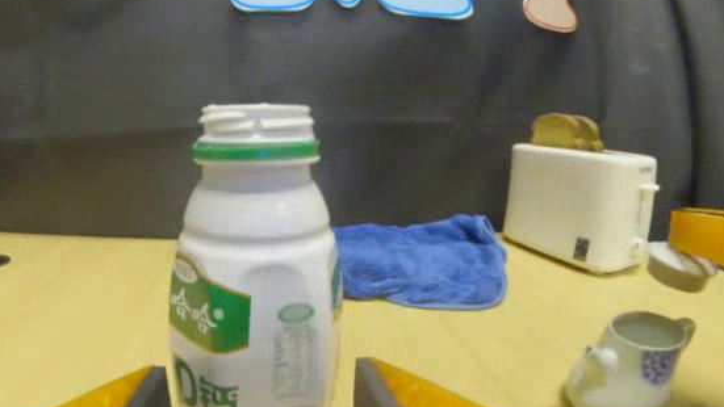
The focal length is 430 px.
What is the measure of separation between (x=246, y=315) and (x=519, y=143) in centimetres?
64.8

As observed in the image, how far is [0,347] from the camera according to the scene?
0.787 ft

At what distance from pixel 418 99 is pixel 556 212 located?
27.4cm

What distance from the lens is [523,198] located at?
62.3 cm

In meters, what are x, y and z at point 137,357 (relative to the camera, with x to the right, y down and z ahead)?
(-0.171, 0.145, 0.280)

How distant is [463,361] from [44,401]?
0.311 metres

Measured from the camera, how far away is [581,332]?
0.343m

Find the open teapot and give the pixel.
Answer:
[624, 368]

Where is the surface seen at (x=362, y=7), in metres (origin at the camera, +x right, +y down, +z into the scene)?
(0.016, -0.326, 0.562)

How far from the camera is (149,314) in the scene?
0.360 metres

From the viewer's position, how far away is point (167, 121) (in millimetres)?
527

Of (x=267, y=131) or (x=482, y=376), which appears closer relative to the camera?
(x=267, y=131)

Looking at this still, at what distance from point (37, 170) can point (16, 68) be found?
19.0 centimetres

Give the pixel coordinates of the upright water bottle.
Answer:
(256, 324)

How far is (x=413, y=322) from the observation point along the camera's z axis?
37.7cm

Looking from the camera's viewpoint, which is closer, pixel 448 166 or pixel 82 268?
pixel 82 268

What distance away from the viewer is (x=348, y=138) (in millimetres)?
595

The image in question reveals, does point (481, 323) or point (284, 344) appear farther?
point (481, 323)

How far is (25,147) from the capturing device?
1.575 ft
